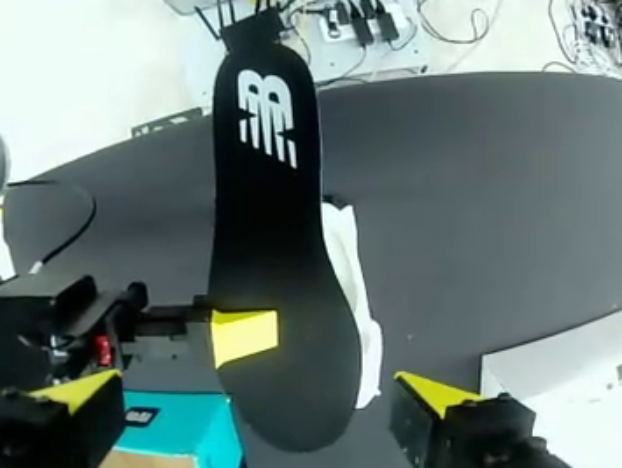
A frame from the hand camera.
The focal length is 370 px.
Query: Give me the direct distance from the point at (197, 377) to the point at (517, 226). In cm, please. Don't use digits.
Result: Fifty-four centimetres.
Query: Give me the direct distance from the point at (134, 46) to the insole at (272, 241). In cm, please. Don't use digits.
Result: One hundred forty-two centimetres.
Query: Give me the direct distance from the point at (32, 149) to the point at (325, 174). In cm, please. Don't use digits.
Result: One hundred fifty-three centimetres.
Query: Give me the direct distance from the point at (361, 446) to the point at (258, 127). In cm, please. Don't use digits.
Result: Fifty-four centimetres.
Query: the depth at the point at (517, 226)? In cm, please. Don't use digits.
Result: Forty-eight centimetres.
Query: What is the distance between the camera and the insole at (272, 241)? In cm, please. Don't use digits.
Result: Twenty centimetres.
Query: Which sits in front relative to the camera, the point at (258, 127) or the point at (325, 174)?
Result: The point at (258, 127).
